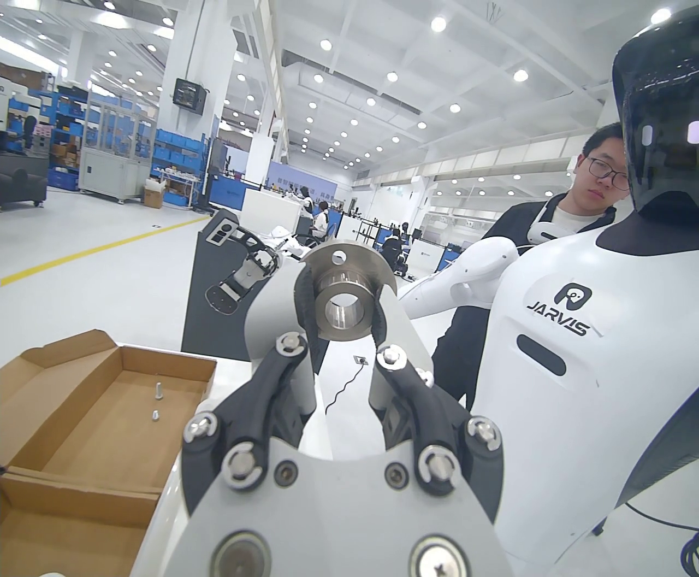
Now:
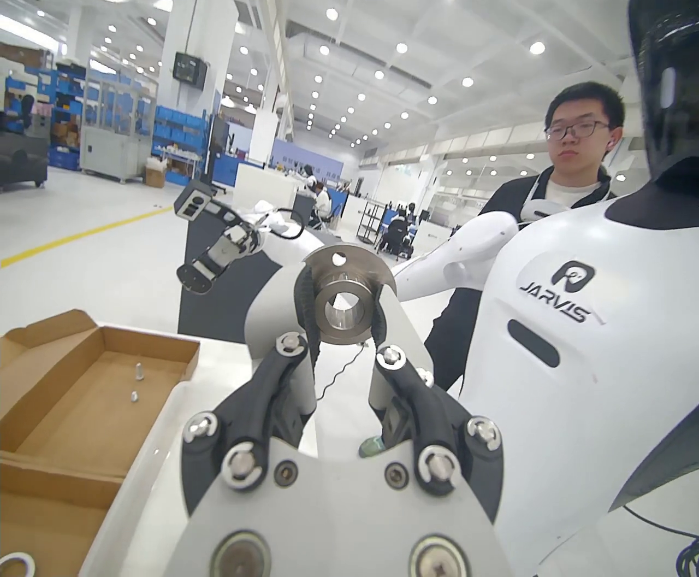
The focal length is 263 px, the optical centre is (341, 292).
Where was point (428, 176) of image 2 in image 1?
[419, 197]
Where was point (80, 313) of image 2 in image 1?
[100, 333]
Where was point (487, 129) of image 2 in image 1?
[475, 152]
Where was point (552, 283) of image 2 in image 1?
[556, 302]
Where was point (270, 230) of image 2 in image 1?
[290, 254]
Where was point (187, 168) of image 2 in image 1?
[185, 189]
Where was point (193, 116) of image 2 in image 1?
[192, 139]
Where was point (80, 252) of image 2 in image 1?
[78, 271]
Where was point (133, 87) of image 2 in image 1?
[134, 110]
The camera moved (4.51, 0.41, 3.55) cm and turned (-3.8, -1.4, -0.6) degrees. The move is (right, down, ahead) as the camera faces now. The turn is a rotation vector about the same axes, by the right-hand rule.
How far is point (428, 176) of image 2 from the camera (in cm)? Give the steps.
Same point in image 1: (419, 197)
Lens distortion: small
With the camera's turn undone = (419, 197) rotated by (3.8, 1.4, 0.6) degrees = (429, 177)
Shift in x = 429 − 428 = 1 px, too small to triangulate
Depth by eye ≈ 723.3 cm
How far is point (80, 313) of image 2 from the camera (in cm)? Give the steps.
Same point in image 1: (100, 333)
Lens distortion: too large to triangulate
Depth by eye ≈ 53.9 cm
